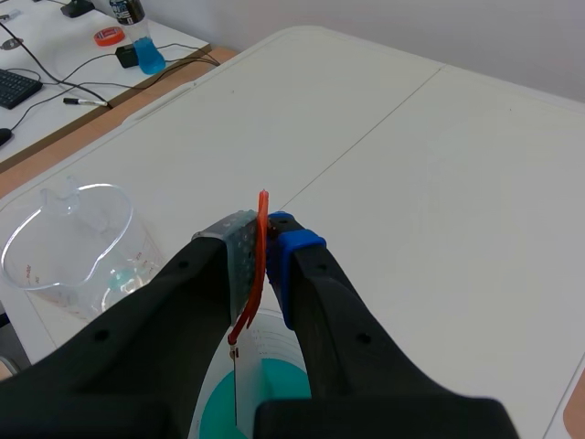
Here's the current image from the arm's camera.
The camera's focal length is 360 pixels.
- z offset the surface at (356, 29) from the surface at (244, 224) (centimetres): 56.9
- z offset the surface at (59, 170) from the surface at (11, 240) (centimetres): 17.1
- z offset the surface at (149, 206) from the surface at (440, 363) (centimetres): 12.5
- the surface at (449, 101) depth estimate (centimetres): 42.1
